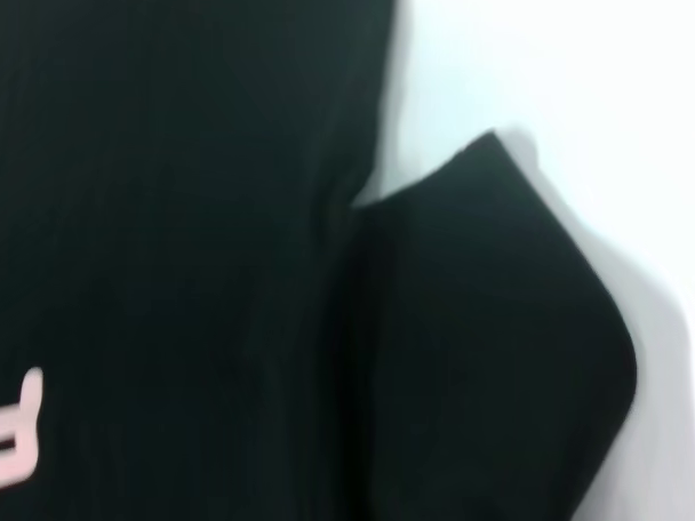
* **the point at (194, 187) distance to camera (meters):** 0.32
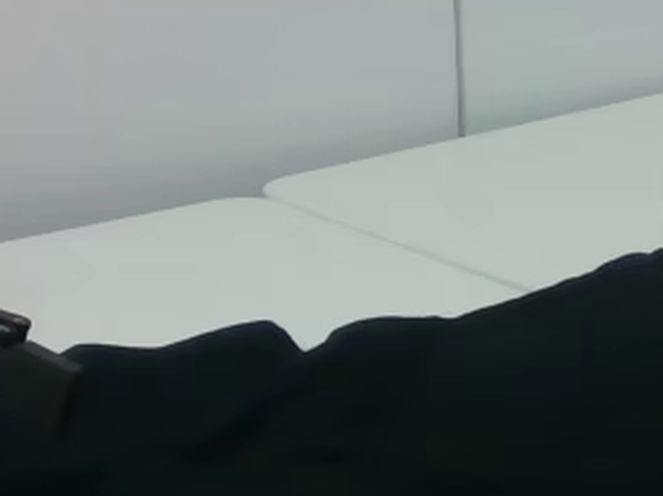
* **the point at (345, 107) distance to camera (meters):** 0.94
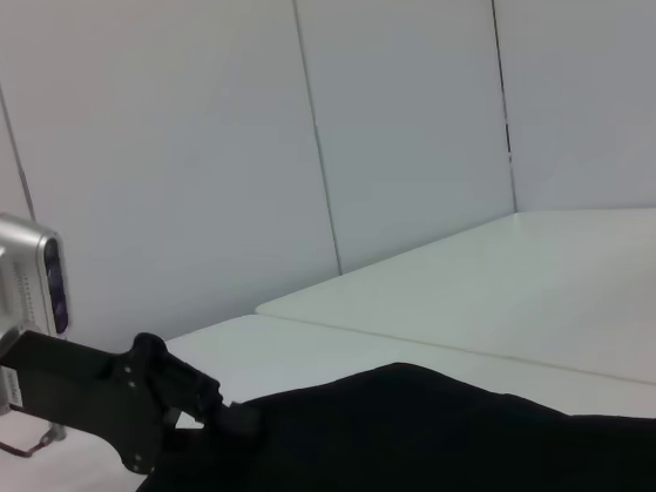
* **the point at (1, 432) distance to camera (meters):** 0.62
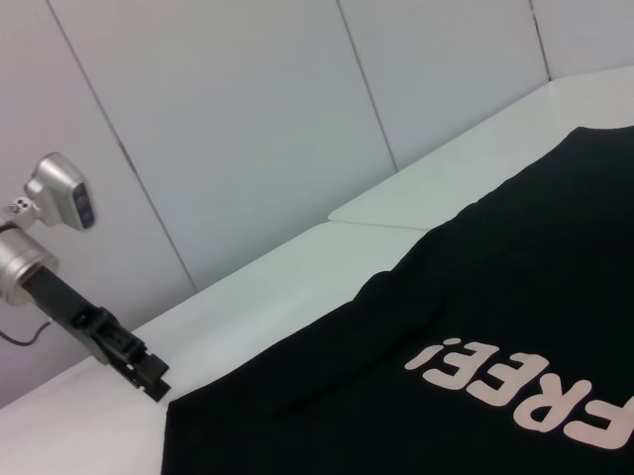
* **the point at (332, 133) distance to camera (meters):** 0.96
